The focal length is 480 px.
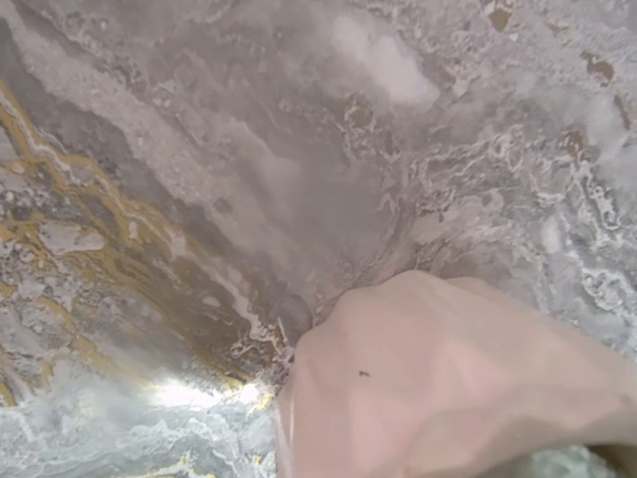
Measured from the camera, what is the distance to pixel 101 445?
0.14 metres

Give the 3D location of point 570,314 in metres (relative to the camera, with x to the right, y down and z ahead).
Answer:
(0.082, 0.024, 0.154)

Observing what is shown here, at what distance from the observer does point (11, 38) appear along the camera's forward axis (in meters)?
0.12

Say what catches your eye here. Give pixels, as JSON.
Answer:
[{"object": "orange-blossomed gypsophila pot", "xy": [415, 405]}]

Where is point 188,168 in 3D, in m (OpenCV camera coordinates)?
(-0.035, -0.017, 0.134)

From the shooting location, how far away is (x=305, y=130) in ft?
0.45

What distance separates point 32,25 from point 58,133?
24 millimetres

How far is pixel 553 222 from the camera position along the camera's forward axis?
0.15 meters

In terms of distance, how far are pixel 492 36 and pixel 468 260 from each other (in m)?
0.06

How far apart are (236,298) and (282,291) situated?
0.044 feet

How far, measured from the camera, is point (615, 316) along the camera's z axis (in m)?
0.16

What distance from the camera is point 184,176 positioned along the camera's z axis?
134mm

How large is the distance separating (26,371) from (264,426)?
7.1 cm

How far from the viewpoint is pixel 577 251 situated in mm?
152

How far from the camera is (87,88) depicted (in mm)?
128
